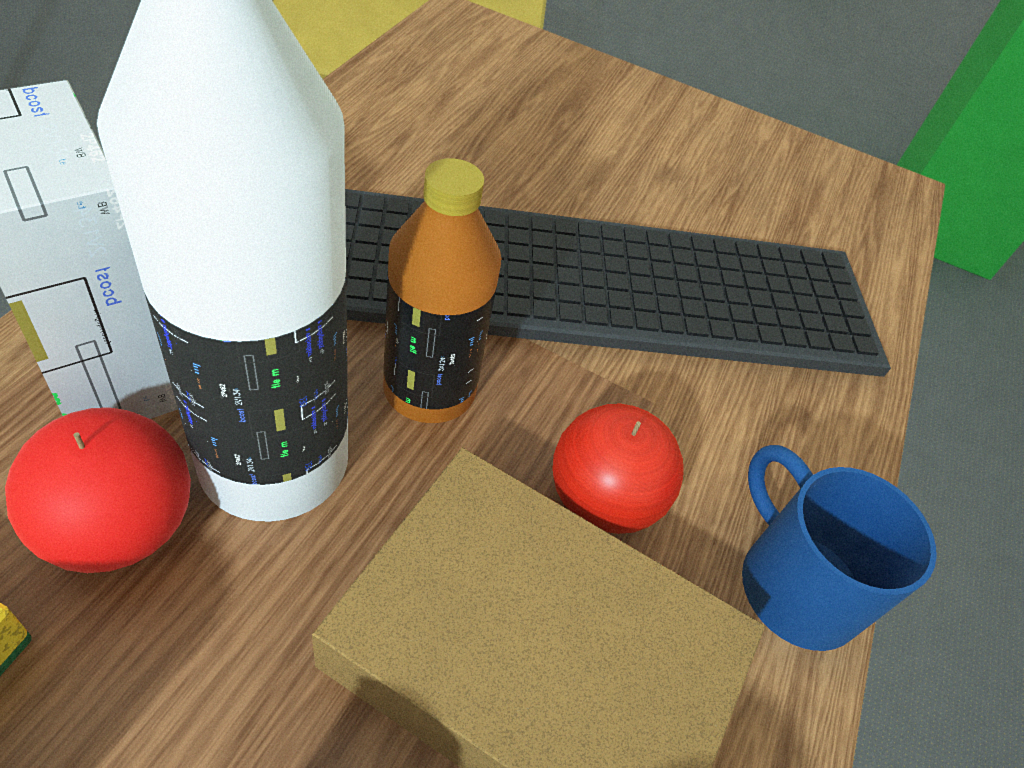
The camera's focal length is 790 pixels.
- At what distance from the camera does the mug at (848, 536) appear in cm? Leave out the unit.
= 47.6
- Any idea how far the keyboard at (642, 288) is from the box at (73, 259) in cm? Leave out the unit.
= 38.0
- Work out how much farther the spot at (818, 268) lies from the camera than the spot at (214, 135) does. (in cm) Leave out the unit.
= 38.1
